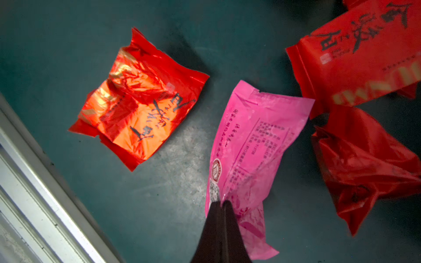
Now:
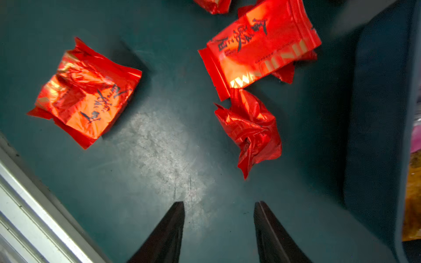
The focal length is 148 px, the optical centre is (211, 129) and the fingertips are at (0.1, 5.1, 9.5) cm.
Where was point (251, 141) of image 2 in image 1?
[378, 190]
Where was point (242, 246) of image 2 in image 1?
out of view
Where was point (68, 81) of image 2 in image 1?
[120, 88]
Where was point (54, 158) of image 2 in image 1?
[93, 176]
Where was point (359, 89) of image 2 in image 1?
out of view
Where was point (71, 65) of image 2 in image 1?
[127, 68]
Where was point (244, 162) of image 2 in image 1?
[355, 212]
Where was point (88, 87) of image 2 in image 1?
[143, 97]
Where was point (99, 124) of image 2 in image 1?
[151, 142]
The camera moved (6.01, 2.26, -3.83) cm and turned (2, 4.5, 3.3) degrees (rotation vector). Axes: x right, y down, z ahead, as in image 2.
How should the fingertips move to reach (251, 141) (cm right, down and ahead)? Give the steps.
Match in image 1: (378, 190)
Lens distortion: small
With the camera's turn undone = (378, 190) rotated by (-2, -4.5, -3.3) degrees = (359, 182)
Shift in x = 359 - 251 = 108 px
Pixels from centre = 359 - 211 = 148 px
Depth = (focal length * move right - pixels from centre * move ahead) / shift = (148 * 6.01 - 148 * (-3.83)) / 108 = (889.48 - (-566.84)) / 108 = 1456.32 / 108 = 13.5 cm
Right of the camera = (x - centre x) * depth / focal length = (251 - 211) * 13.5 / 148 = 3.6 cm
Down from the camera = (y - centre y) * depth / focal length = (141 - 129) * 13.5 / 148 = 1.1 cm
Offset = (right, down, depth) - fingertips = (3.6, 1.1, 13.5) - (0.1, 5.1, 9.5) = (3.5, -4.0, 4.0) cm
Between the fingers? no
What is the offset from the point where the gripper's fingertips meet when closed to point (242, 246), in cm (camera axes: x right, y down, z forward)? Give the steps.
Match in image 1: out of view, so can't triangulate
Depth ~ 19.1 cm
Right of the camera ~ 4.0 cm
Down from the camera ~ 14.1 cm
Offset = (right, down, depth) - fingertips = (4.0, 14.1, 19.1) - (0.1, 5.1, 9.5) = (3.9, 9.0, 9.6) cm
Between the fingers? no
